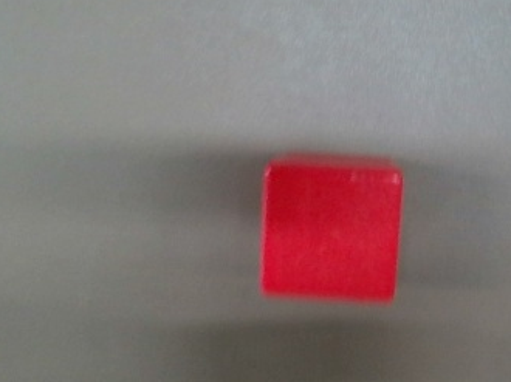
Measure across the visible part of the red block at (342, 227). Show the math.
Real size ≈ 4.9 cm
Edges: (263, 222), (399, 231)
Size in the image = √((399 - 263)² + (231 - 222)²) = 136 px
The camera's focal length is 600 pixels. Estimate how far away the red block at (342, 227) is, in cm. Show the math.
Depth = focal length · real size / size in the image = 600 · 4.9 / 136 = 21.6 cm
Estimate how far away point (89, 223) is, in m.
0.26
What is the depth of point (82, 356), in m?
0.27
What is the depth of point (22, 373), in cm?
27.6
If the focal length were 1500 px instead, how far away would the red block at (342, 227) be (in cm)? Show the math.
Depth = focal length · real size / size in the image = 1500 · 4.9 / 136 = 54.0 cm
